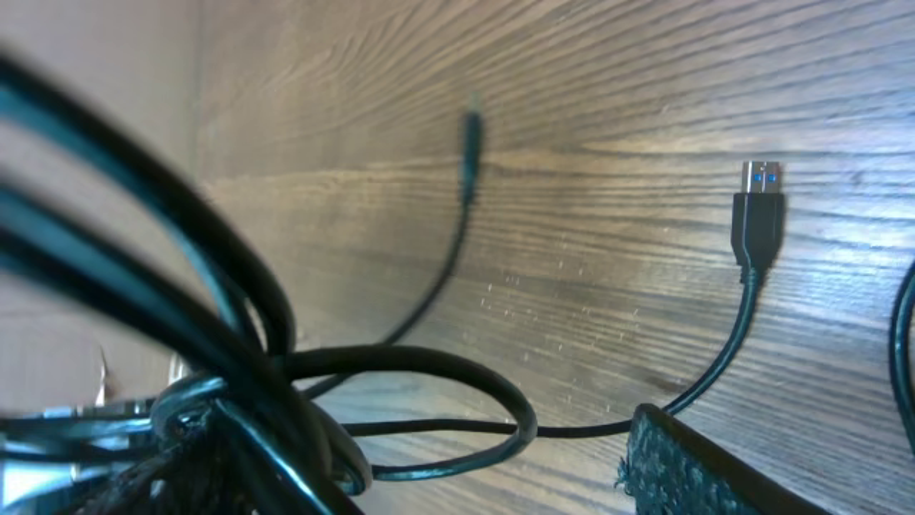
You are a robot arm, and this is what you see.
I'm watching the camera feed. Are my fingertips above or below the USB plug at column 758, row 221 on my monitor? Below.
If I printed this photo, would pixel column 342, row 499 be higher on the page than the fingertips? No.
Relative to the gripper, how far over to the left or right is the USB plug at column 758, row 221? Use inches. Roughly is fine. 5 inches right.
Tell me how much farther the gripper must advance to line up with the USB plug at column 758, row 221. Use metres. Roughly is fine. About 0.10 metres.
